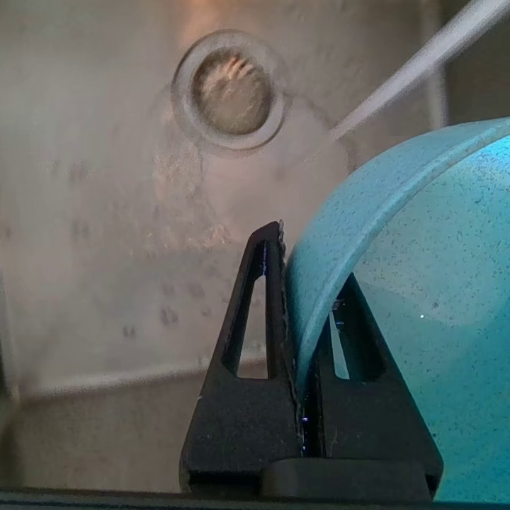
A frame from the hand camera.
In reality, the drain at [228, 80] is eleven centimetres wide.
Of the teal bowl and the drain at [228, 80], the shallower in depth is the teal bowl.
